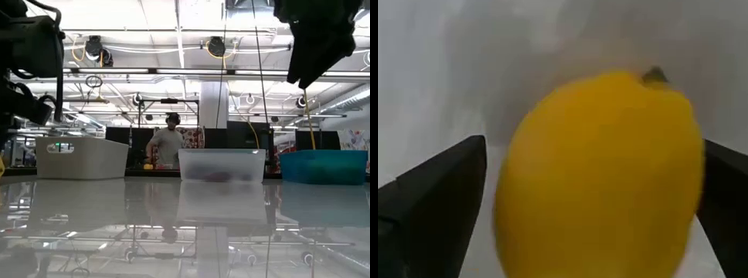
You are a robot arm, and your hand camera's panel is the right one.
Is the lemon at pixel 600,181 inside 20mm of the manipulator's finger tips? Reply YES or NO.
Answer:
NO
